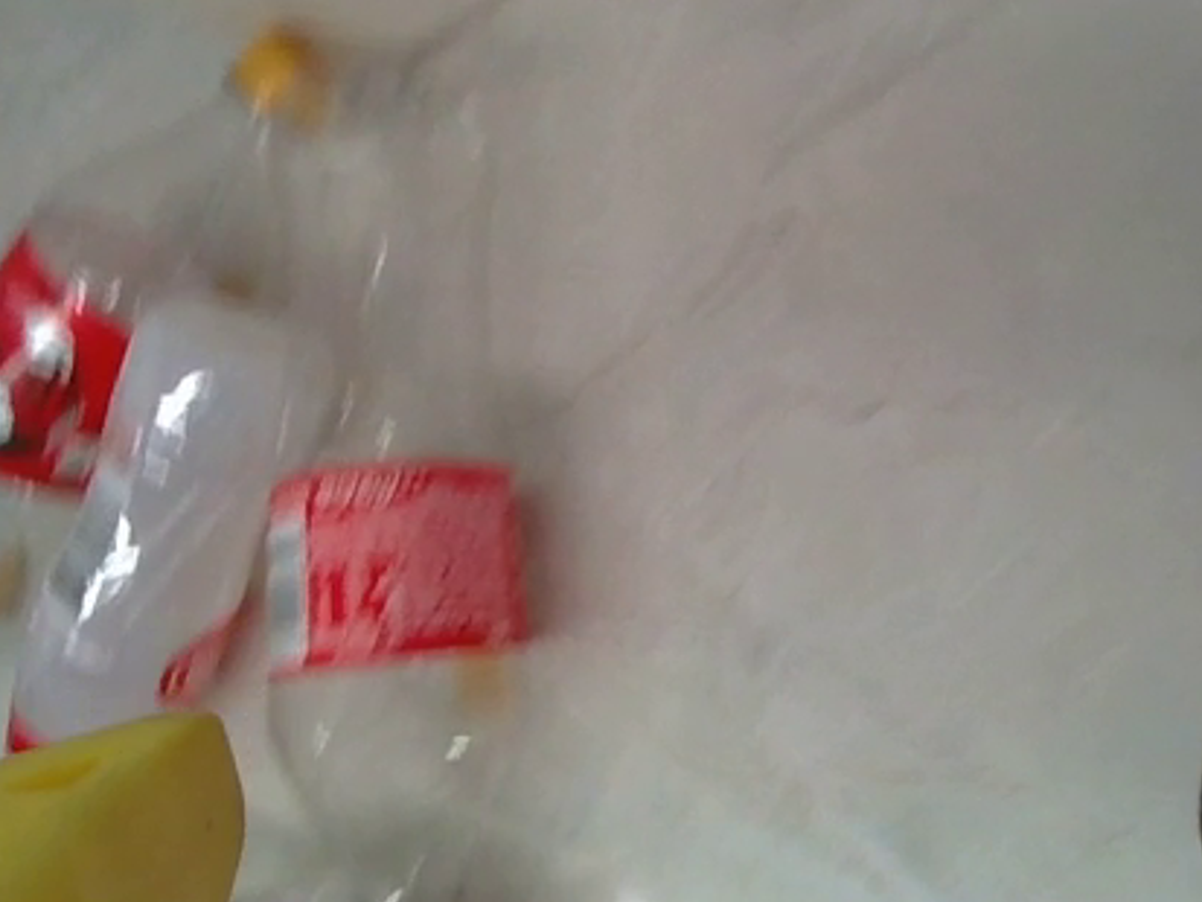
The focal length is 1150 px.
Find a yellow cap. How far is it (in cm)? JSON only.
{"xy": [283, 74], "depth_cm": 33.6}
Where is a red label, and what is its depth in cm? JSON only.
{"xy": [18, 379], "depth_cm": 33.2}
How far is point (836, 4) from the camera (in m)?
0.303
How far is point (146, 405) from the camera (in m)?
0.310
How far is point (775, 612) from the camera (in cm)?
27.6
